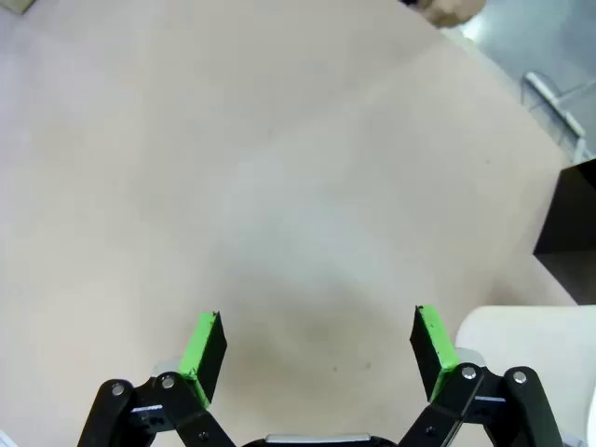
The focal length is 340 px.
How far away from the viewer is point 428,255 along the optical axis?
0.263 metres

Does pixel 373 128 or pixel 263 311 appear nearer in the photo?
pixel 263 311

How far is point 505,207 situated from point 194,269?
27.8 cm

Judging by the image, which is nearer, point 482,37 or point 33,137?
point 33,137

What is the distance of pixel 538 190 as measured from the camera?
0.285 metres

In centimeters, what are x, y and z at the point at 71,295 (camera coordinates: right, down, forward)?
(-18.2, 5.2, 22.6)

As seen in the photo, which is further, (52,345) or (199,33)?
(199,33)

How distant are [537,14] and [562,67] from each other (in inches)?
14.79

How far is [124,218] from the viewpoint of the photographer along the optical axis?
237mm

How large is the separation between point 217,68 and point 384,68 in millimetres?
147

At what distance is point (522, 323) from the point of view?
18.8cm

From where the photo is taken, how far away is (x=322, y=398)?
0.242 meters

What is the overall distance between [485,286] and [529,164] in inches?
5.45

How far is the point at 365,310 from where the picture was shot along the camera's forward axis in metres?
0.252

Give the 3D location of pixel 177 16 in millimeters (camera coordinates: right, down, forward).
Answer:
(-113, -200, 258)

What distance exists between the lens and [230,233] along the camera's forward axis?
0.246 m

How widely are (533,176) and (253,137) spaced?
27.7 centimetres

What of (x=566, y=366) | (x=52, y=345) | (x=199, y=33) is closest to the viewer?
(x=566, y=366)

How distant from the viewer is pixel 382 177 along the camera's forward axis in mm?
264

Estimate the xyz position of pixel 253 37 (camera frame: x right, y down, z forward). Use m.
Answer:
(-0.039, -0.170, 0.263)

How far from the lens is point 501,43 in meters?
1.354

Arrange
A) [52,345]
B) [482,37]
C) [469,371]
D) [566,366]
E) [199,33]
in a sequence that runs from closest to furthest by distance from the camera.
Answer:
[469,371] < [566,366] < [52,345] < [199,33] < [482,37]

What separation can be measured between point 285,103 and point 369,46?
4.04 inches
